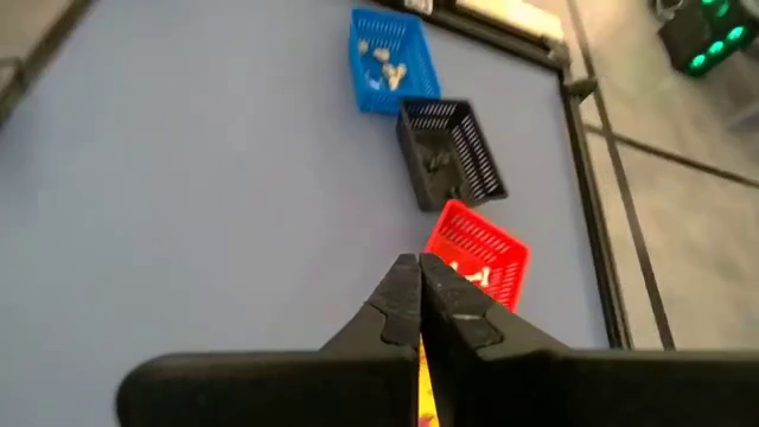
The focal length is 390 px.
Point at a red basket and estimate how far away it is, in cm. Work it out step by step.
Pixel: (470, 243)
Endpoints: (438, 224), (522, 280)
Apparent size = √((522 - 438)² + (280 - 224)²) = 101 px
Real size ≈ 11.5 cm
Depth = focal length × real size / apparent size = 390 × 11.5 / 101 = 44.4 cm
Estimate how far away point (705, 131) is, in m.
2.814
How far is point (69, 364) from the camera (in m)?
0.309
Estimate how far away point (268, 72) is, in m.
0.511
